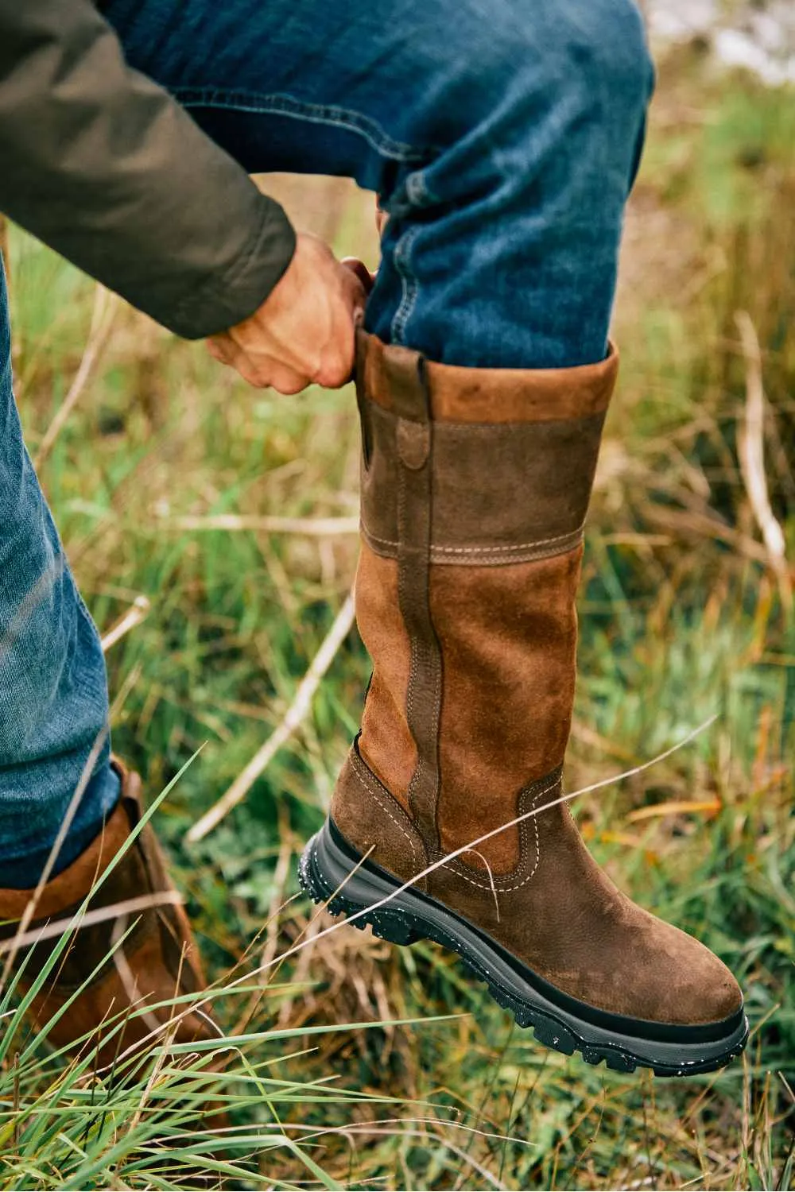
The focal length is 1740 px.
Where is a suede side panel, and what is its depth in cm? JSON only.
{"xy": [502, 690], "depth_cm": 111.3}
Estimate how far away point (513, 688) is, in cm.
111.2
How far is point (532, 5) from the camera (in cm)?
94.5
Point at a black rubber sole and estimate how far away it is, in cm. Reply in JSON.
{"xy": [509, 974], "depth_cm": 119.0}
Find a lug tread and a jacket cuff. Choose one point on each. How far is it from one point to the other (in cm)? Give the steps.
Lug tread: at (498, 993), depth ≈ 118.8 cm
Jacket cuff: at (238, 280), depth ≈ 98.1 cm
Gap in the image plane ≈ 47.6 cm
Depth gap = 118.8 - 98.1 = 20.7 cm
Straight-line distance = √(gap in the image plane² + depth gap²) = √(47.6² + 20.7²) = 51.9 cm
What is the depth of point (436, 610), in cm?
109.3
